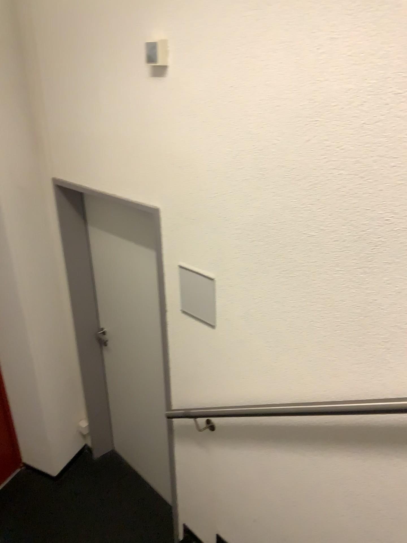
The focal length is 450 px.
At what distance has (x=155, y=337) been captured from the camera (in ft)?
7.77

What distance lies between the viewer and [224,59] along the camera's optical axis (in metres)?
1.38

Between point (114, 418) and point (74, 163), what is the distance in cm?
180

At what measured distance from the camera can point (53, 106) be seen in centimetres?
224

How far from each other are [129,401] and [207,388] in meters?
1.10

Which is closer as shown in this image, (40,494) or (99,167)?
(99,167)

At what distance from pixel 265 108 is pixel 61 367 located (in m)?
2.30

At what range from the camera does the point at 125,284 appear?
247 cm

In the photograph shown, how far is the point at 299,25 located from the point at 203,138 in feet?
1.56

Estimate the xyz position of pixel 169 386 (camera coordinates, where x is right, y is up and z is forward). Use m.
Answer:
(-0.16, -0.58, 2.15)

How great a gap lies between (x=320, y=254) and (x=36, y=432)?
2.42 meters

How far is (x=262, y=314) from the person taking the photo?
1.56m

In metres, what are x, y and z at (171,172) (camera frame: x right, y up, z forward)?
(-0.12, 0.35, 1.71)

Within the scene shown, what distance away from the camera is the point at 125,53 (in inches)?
67.4

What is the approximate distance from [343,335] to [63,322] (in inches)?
80.2

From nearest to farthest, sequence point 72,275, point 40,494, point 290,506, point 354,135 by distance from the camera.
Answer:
point 354,135 < point 290,506 < point 72,275 < point 40,494

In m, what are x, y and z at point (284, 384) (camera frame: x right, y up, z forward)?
(0.29, -0.42, 1.58)

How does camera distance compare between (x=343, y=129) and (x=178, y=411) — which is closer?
(x=343, y=129)

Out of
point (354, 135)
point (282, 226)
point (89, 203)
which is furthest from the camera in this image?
point (89, 203)

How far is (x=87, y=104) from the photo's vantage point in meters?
2.00

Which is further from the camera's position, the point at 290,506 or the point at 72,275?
the point at 72,275

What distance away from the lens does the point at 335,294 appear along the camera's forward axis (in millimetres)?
1321

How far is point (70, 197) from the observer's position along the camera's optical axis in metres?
2.61
